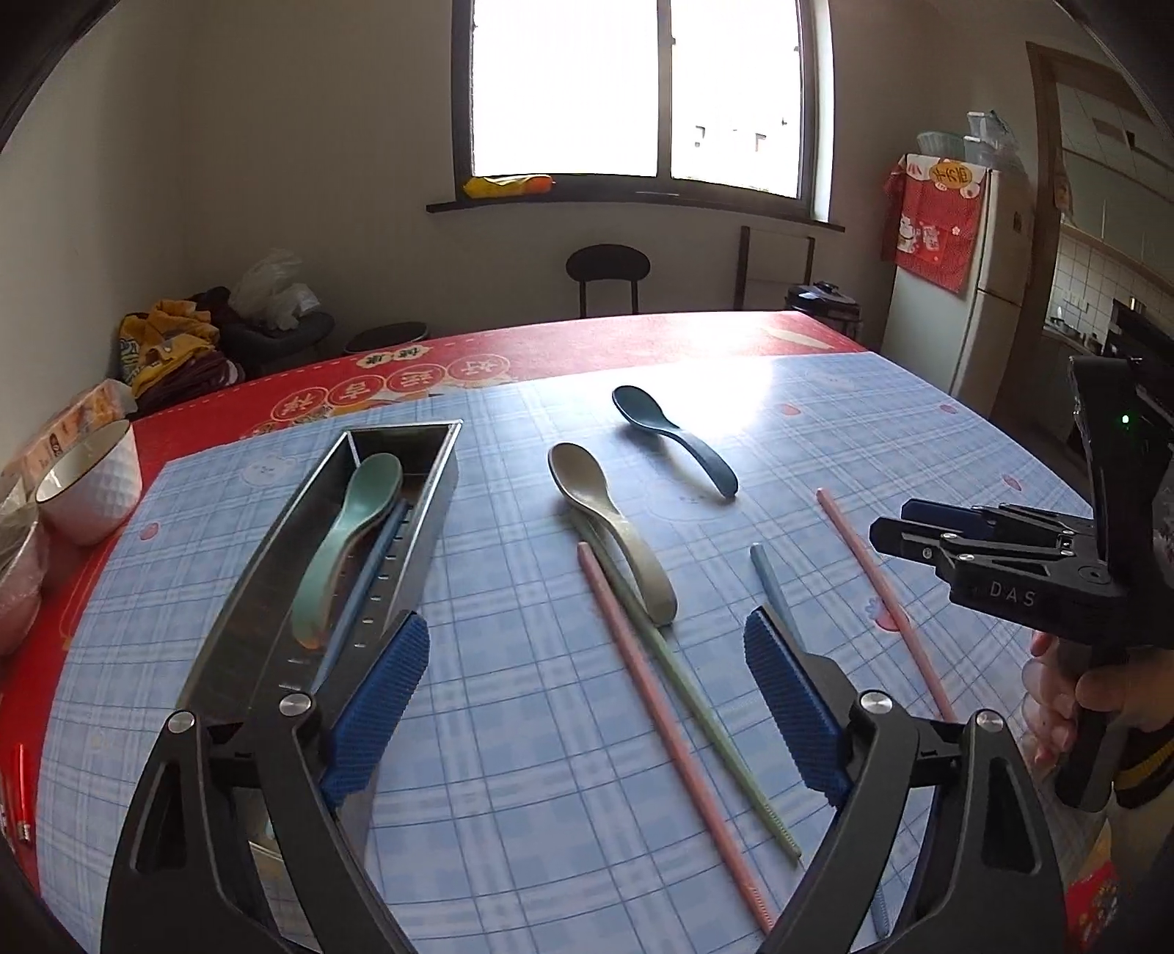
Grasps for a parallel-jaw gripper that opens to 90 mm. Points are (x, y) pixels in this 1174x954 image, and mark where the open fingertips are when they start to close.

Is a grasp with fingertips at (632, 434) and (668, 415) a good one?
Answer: Yes

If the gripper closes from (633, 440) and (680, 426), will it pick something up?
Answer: Yes

